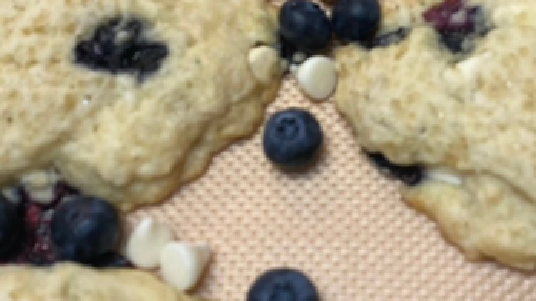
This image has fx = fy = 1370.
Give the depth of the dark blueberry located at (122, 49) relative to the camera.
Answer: around 0.259 meters
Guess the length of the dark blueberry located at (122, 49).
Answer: around 0.017 meters
